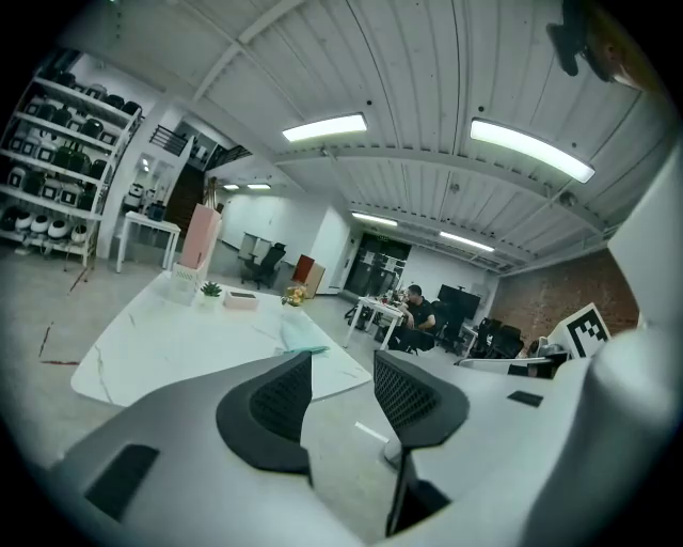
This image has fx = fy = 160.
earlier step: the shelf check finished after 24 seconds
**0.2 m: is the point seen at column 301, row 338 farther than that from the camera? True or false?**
True

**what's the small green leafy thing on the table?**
it's a little potted plant.

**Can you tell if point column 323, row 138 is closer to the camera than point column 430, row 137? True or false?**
False

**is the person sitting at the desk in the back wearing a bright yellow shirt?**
no, the shirt is black

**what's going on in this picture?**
a gripper with two black textured fingers is facing a white table with a few small items on it, in a big workshop-like room with shelves and someone sitting at a desk in the back.

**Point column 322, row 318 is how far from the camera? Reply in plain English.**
The photo places point column 322, row 318 at a depth of 2.96 m.

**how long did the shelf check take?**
24 seconds

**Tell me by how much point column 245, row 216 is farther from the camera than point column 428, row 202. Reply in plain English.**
Depth-wise, point column 245, row 216 exceeds point column 428, row 202 by 1.73 m.

